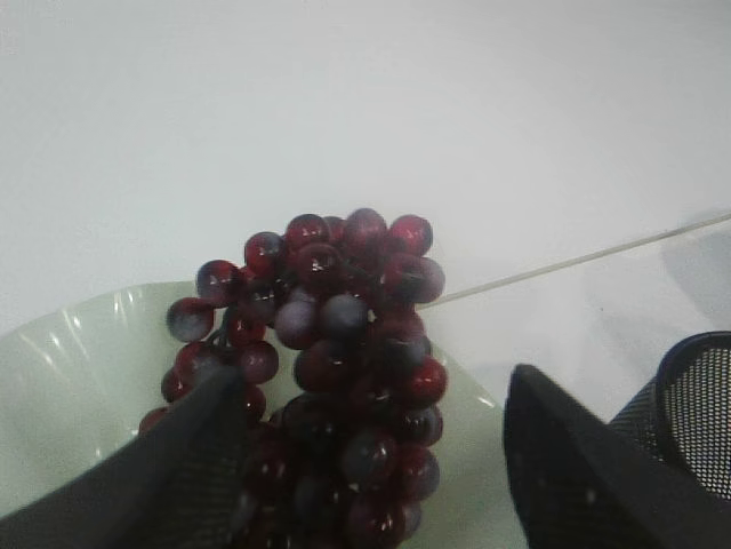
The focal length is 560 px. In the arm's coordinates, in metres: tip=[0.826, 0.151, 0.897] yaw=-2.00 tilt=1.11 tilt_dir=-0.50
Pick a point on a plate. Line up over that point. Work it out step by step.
Plate: at (69, 379)
Going straight down, the gripper lands at: (337, 514)
Error right in the picture ≈ -0.103 m
Error up in the picture ≈ 0.052 m
Picture right, in the arm's axes = (cos(yaw), sin(yaw)) = (cos(-2.00), sin(-2.00)) = (-0.416, -0.909)
Picture up, in the arm's axes = (-sin(yaw), cos(yaw)) = (0.909, -0.416)
Move = error right × picture right + error up × picture up = -0.103 × (-0.416, -0.909) + 0.052 × (0.909, -0.416) = (0.090, 0.072) m
Goal = tip + move = (0.826, 0.151) + (0.090, 0.072) = (0.916, 0.223) m
Distance to move = √(0.090² + 0.072²) = 0.115 m
Lined up already (within 0.02 m)? 0.115 ≥ 0.02, so no
